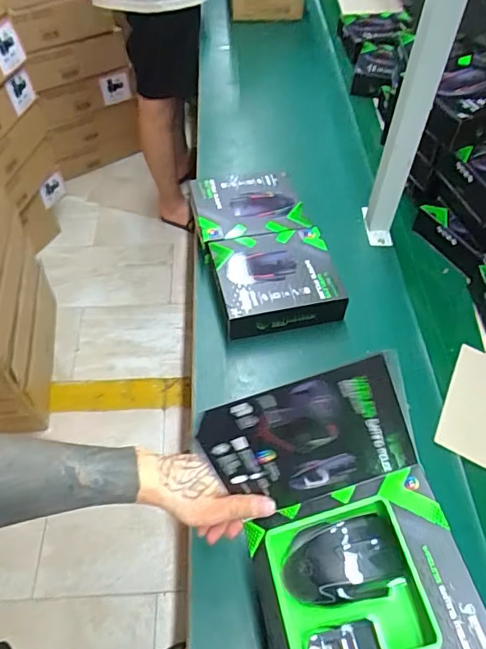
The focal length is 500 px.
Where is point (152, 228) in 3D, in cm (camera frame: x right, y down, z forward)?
(-33.6, -35.5, 186.0)

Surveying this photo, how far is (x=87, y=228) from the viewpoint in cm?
187.3

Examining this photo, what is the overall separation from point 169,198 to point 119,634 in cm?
138.6

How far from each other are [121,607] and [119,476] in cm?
92.2

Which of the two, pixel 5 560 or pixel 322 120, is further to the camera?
pixel 5 560

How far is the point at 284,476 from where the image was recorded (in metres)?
0.464

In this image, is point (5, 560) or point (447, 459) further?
point (5, 560)

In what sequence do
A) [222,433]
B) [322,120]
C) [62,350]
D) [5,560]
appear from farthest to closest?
1. [62,350]
2. [5,560]
3. [322,120]
4. [222,433]

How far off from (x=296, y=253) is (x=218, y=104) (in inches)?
22.76

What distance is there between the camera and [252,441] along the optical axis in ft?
1.434

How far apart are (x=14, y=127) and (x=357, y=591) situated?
1.483 metres

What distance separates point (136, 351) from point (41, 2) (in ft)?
3.678

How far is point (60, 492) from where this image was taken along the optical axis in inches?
16.74

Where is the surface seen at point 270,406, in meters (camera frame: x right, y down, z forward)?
(0.022, 0.067, 0.413)

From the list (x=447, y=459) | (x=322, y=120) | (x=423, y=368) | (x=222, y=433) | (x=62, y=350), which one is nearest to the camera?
(x=222, y=433)

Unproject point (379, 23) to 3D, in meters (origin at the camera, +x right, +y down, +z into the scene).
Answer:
(0.339, -0.747, 1.250)

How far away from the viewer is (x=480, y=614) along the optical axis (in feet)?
1.353

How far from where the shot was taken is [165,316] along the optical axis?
166.4 centimetres

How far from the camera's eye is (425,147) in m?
0.827

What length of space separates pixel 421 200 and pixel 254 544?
66.0cm

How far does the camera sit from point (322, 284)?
2.464 ft

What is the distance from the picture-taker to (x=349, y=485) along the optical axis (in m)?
0.485

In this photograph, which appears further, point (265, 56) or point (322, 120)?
point (265, 56)
